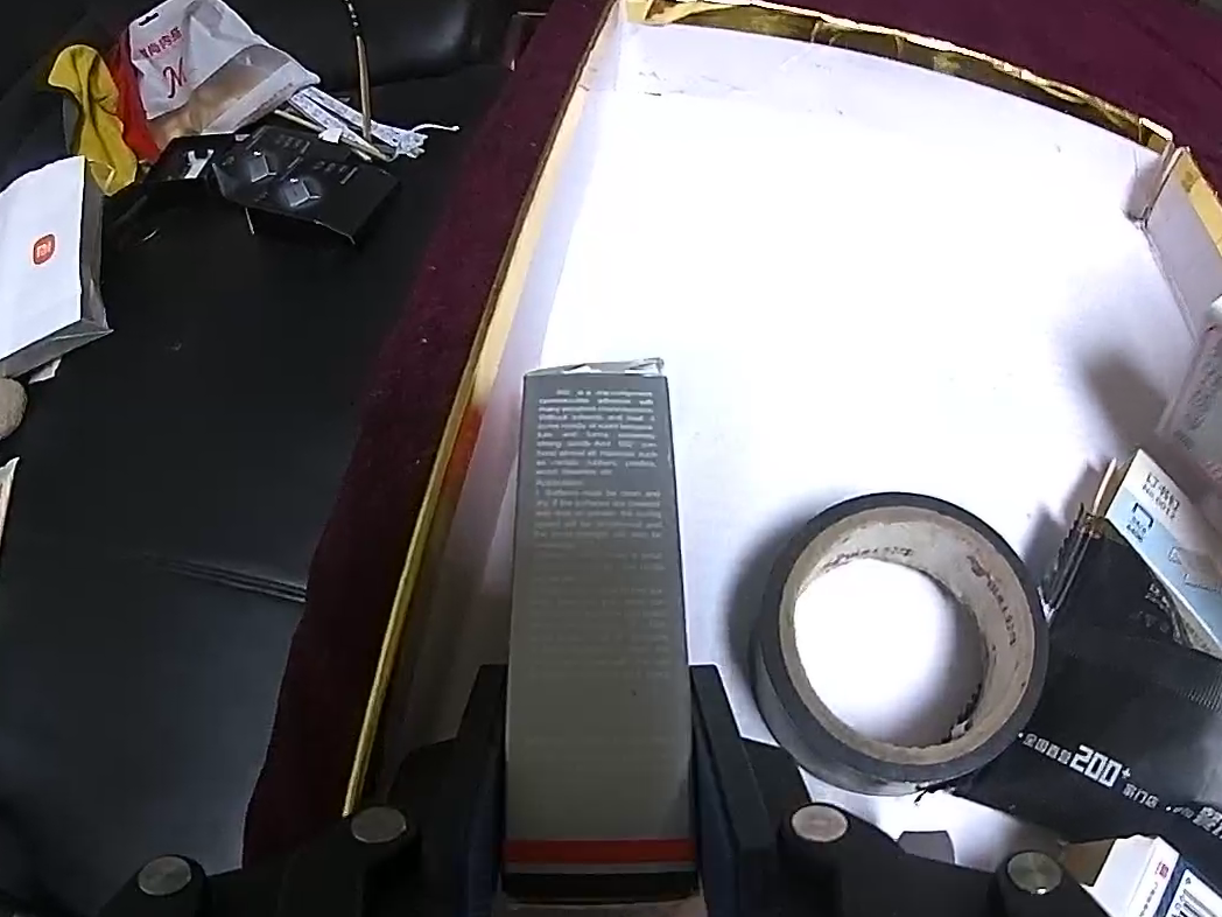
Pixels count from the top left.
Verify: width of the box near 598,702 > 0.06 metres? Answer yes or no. No
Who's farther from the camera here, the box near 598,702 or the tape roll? The tape roll
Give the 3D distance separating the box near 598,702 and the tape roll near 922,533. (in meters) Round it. 0.08 metres
